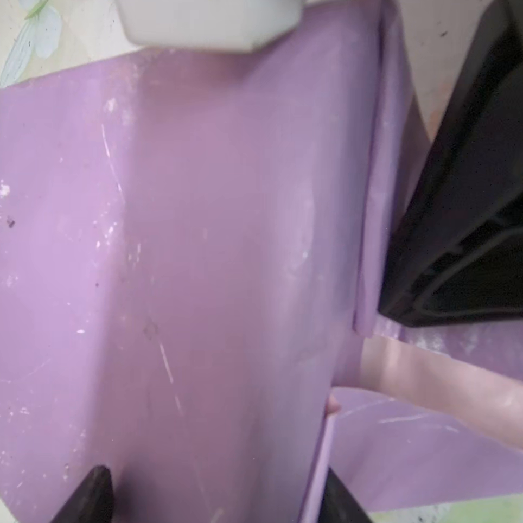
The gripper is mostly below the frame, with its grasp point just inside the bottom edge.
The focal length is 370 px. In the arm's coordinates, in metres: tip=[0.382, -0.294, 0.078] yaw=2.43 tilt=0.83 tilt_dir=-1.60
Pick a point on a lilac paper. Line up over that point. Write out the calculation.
Lilac paper: at (136, 325)
Going straight down, the gripper lands at: (209, 492)
Error right in the picture ≈ -0.014 m
Error up in the picture ≈ 0.041 m
Picture right, in the arm's axes = (cos(yaw), sin(yaw)) = (cos(2.43), sin(2.43)) = (-0.757, 0.653)
Picture up, in the arm's axes = (-sin(yaw), cos(yaw)) = (-0.653, -0.757)
Move = error right · picture right + error up · picture up = -0.014 · (-0.757, 0.653) + 0.041 · (-0.653, -0.757) = (-0.016, -0.040) m
Target = tip + move = (0.382, -0.294) + (-0.016, -0.040) = (0.366, -0.334) m
Length of the move = √((-0.016)² + (-0.040)²) = 0.043 m
Lined up already (within 0.02 m)? 0.043 ≥ 0.02, so no
